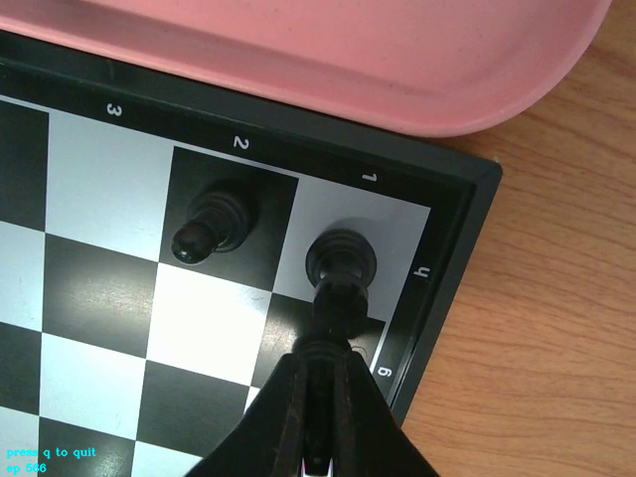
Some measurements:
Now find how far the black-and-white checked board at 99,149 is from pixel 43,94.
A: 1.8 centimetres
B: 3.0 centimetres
A
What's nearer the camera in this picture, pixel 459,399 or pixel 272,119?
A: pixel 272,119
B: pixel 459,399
A
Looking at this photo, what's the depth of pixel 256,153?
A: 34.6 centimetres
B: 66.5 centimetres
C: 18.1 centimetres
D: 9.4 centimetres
D
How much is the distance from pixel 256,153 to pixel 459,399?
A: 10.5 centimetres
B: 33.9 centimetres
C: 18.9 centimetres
A
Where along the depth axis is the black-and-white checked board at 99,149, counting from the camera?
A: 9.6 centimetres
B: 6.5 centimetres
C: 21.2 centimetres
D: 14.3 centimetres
A
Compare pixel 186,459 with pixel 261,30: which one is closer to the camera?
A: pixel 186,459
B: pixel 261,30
B
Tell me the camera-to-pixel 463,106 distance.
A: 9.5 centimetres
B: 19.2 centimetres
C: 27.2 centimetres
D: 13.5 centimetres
A
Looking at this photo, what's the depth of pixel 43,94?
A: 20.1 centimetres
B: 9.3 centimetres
B
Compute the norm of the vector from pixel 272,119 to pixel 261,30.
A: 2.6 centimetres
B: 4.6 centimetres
A
